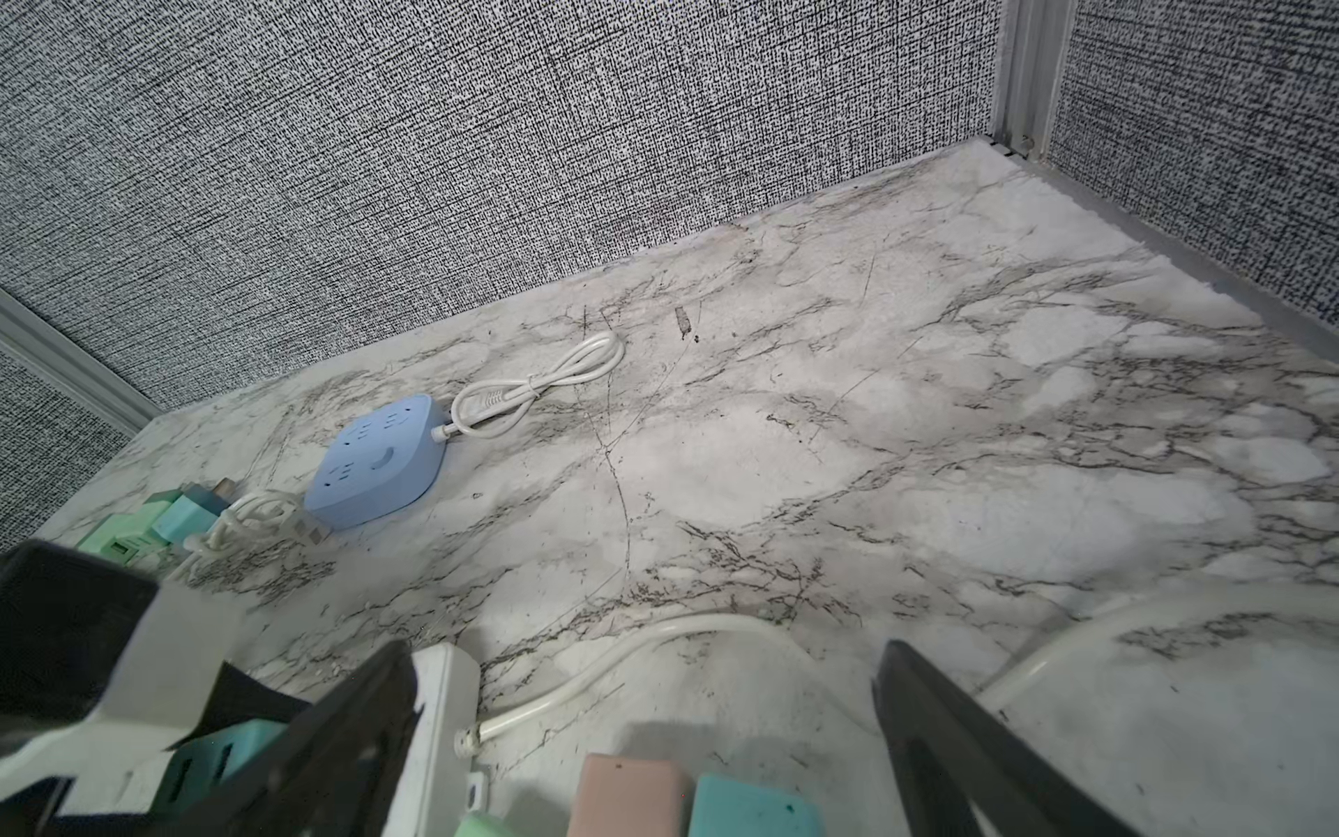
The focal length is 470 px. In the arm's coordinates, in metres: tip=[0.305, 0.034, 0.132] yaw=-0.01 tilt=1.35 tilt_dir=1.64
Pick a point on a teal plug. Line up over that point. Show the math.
Teal plug: pixel (753, 806)
Spot straight below the gripper: (756, 802)
Offset right in the image ≈ -0.001 m
Offset up in the image ≈ -0.001 m
Image right, in the arm's axes = (cos(yaw), sin(yaw)) = (cos(-0.01), sin(-0.01)) = (1.000, -0.010)
Image up, in the arm's axes = (-sin(yaw), cos(yaw)) = (0.010, 1.000)
Move = offset right × image right + offset up × image up = -0.001 × (1.000, -0.010) + (-0.001) × (0.010, 1.000) = (-0.001, -0.001) m
New position = tip + move = (0.305, 0.034) + (-0.001, -0.001) = (0.304, 0.033) m
Distance to move = √((-0.001)² + (-0.001)²) = 0.001 m
Already lined up (within 0.02 m)? 0.001 < 0.02, so yes
